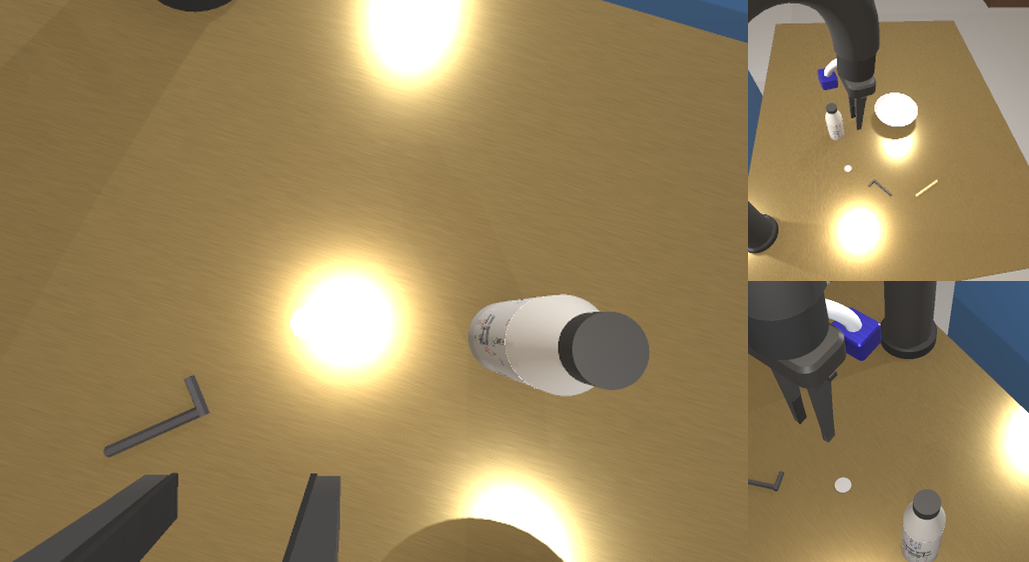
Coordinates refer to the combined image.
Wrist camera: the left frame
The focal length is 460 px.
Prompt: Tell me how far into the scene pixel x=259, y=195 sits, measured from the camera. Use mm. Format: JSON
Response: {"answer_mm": 316}

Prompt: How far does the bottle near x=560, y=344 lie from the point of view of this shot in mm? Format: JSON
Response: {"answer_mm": 189}

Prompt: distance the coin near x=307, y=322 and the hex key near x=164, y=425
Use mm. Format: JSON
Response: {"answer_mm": 112}

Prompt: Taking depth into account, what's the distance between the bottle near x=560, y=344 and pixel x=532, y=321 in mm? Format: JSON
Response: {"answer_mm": 24}

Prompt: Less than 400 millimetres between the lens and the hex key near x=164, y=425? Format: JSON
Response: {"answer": true}

